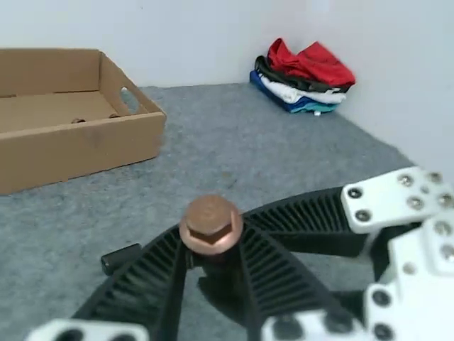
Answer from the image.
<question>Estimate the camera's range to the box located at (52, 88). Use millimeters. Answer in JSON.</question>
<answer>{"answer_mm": 470}</answer>
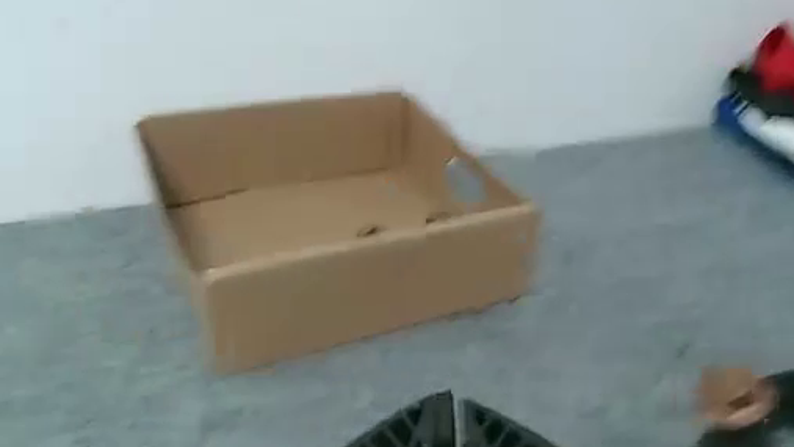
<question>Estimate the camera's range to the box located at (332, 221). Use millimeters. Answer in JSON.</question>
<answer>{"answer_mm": 498}</answer>
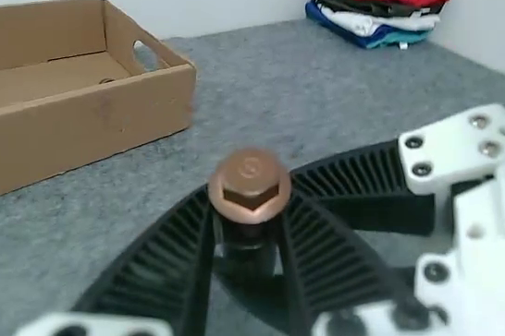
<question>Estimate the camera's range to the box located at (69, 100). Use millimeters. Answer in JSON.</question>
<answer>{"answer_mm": 301}</answer>
